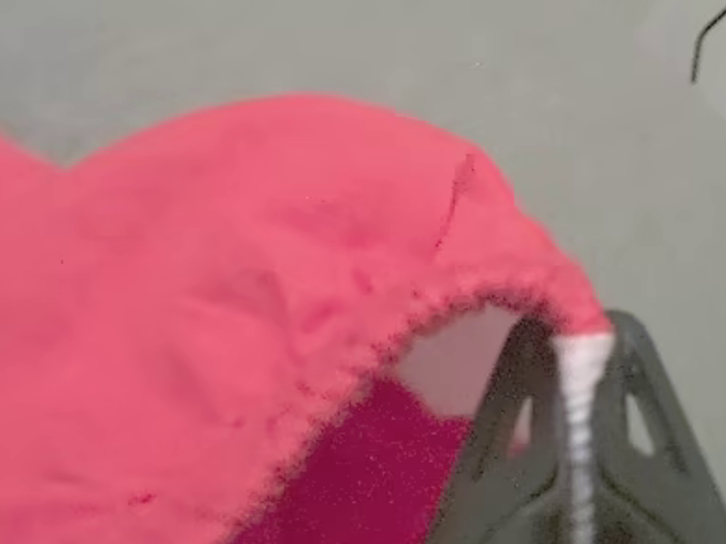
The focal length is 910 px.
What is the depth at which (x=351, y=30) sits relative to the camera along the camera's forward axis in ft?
1.295

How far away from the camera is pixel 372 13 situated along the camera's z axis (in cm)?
40.9

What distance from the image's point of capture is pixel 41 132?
0.283 m

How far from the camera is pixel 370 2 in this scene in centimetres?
41.5

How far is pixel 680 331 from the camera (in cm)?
36.8

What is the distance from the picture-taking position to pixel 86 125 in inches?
11.56

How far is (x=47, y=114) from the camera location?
290 millimetres
